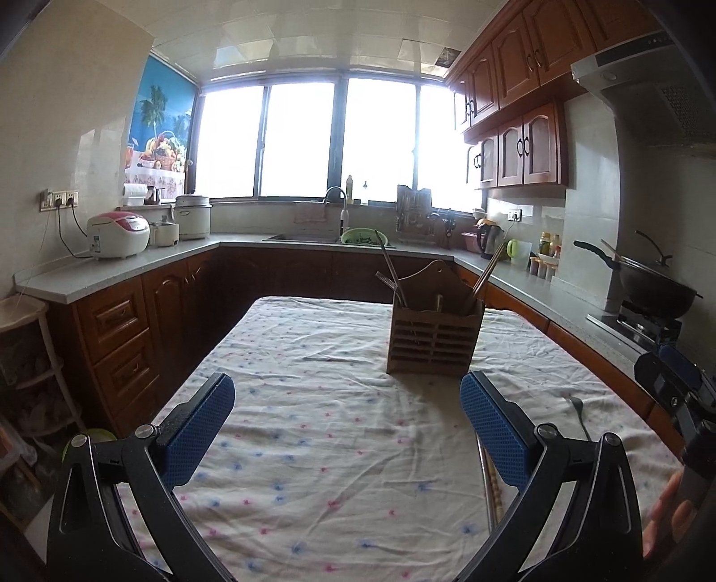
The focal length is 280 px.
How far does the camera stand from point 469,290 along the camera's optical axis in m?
0.445

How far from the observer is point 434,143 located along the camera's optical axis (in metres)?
2.035

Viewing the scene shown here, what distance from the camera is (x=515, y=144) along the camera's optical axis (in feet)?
3.843

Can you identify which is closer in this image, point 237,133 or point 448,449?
point 448,449

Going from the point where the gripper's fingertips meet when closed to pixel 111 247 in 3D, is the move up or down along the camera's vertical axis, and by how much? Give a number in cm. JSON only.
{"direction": "up", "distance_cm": 24.1}

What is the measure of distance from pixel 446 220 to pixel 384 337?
1.541m

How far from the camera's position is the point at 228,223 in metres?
2.093

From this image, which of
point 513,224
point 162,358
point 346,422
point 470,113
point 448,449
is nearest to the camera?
point 448,449

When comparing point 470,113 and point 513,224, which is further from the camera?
point 513,224

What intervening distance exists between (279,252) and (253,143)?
4.118 ft

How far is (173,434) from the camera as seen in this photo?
0.062 m

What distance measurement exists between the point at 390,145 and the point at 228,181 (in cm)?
144.5

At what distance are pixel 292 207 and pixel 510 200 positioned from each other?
1668 mm

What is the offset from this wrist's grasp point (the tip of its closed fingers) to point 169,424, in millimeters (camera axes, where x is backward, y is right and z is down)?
(64, -54, 6)

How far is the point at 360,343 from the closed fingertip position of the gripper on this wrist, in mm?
414

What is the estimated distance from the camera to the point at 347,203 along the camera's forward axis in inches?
78.60

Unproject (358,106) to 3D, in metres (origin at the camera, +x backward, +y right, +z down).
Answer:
(-1.972, 0.118, -1.597)

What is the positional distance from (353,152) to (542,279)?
1728mm

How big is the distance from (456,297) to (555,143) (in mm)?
1076

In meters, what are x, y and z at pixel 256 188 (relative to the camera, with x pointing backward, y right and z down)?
(-2.163, -0.754, -0.903)

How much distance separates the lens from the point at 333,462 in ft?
0.845

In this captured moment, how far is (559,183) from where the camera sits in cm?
86.0

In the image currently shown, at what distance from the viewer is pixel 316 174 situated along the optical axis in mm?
2154

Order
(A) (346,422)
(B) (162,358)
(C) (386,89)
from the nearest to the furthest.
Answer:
(A) (346,422), (B) (162,358), (C) (386,89)

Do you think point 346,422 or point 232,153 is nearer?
point 346,422

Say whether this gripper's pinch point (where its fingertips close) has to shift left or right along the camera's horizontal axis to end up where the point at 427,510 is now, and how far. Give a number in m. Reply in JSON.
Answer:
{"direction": "right", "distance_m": 0.079}

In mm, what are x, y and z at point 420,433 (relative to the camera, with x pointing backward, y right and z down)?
(-305, 95, 174)
